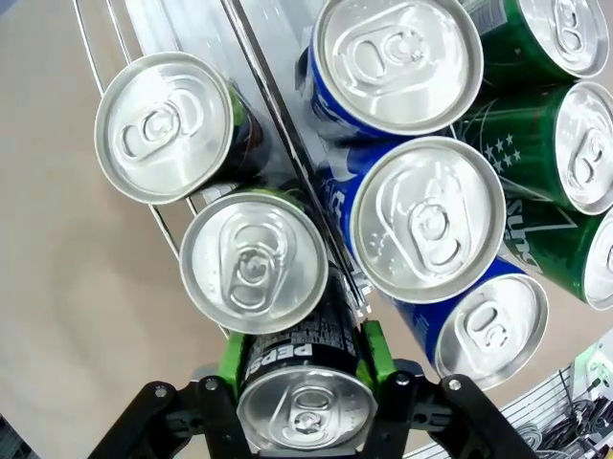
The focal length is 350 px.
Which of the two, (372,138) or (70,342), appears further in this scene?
(70,342)

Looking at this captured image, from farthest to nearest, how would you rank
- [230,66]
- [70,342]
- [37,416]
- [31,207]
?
[37,416]
[70,342]
[31,207]
[230,66]

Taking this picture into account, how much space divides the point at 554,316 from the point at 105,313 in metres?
0.426

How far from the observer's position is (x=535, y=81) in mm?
106

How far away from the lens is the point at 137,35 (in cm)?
19.7

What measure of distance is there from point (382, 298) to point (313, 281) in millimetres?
158

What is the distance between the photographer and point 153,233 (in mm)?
240

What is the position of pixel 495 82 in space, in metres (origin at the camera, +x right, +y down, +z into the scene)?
(0.082, -0.066, 0.126)

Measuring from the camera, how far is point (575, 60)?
8.9 cm

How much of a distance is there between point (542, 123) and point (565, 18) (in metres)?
0.046

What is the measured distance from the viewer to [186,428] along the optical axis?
0.308 feet

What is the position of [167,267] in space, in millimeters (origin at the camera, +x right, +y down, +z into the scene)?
(-108, 27, 248)

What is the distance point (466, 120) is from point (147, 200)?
0.147 m

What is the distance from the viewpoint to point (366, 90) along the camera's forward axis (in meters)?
0.091

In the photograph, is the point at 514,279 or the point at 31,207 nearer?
the point at 514,279

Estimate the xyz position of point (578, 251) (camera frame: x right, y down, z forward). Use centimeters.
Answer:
(11.1, 0.8, 11.0)

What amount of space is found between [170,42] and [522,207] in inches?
9.46

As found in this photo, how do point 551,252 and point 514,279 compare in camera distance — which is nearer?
point 514,279

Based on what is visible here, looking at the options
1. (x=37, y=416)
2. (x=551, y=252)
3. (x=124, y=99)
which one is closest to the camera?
(x=124, y=99)

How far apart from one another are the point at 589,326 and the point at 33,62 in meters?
0.620

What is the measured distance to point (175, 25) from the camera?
19.7 centimetres

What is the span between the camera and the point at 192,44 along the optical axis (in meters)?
0.202

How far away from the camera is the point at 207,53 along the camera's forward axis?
20.4cm
